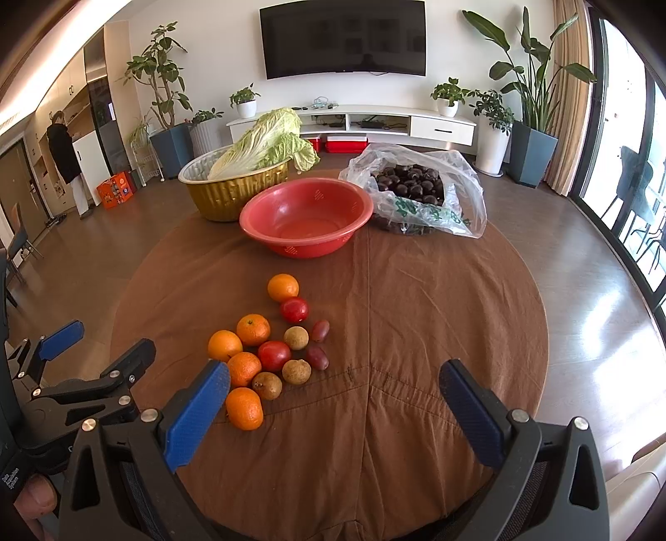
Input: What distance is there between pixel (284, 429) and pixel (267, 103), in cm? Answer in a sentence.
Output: Measured in 3D, the distance from pixel (284, 429) to pixel (267, 103) is 244.3 cm.
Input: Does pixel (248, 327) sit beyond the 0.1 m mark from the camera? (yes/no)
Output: Yes
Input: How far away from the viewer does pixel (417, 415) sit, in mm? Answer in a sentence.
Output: Seen from the camera, pixel (417, 415) lies at a depth of 203 mm.
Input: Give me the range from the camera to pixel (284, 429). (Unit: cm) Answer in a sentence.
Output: Pixel (284, 429) appears at a camera distance of 20.1 cm.
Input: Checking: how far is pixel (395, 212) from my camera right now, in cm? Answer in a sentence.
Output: The distance from the camera to pixel (395, 212) is 35.7 cm.
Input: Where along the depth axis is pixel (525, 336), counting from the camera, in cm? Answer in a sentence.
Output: The estimated depth of pixel (525, 336) from the camera is 24.6 cm.
